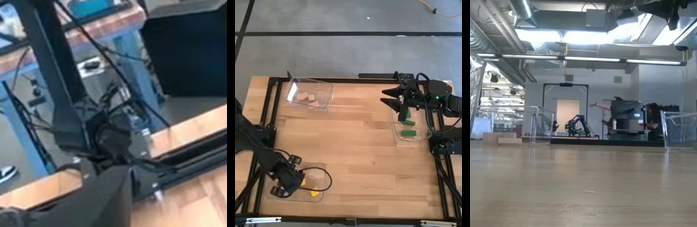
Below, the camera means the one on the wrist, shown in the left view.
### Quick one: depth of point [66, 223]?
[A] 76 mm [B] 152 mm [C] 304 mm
[A]

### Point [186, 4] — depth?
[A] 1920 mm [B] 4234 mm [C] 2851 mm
[C]

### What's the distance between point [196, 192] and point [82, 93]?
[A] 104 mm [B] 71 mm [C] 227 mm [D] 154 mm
[C]

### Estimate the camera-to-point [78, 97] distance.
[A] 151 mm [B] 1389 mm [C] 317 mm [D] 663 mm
[D]

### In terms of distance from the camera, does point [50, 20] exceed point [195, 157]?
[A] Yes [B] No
[B]

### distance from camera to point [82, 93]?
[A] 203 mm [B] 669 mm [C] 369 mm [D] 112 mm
[B]

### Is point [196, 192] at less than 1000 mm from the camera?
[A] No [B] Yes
[B]

